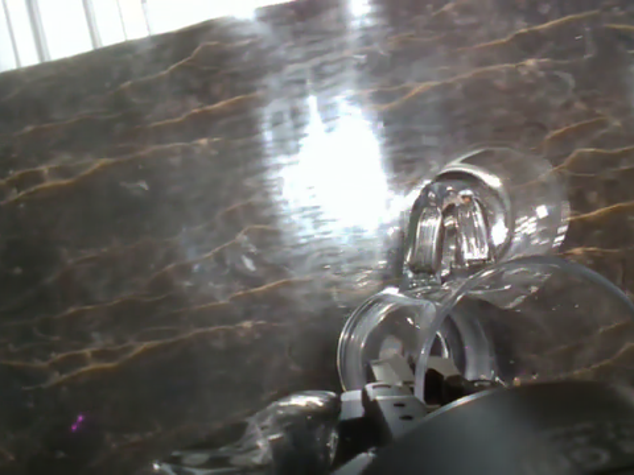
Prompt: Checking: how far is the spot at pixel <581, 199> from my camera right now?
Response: 455 mm from the camera.

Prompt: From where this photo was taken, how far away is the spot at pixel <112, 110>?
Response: I'd estimate 469 mm.

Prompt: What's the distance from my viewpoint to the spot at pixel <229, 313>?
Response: The depth is 462 mm.

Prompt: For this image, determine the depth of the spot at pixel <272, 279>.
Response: I'd estimate 462 mm.

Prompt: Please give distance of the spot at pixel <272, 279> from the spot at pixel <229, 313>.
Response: My estimate is 43 mm.

